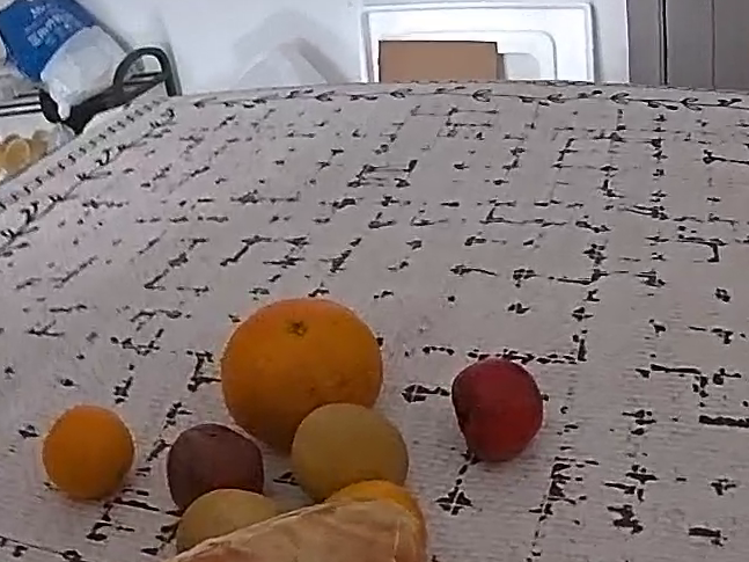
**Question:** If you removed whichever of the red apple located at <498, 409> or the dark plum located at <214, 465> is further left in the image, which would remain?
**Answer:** the red apple

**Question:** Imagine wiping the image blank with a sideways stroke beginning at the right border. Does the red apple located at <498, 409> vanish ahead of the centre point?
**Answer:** yes

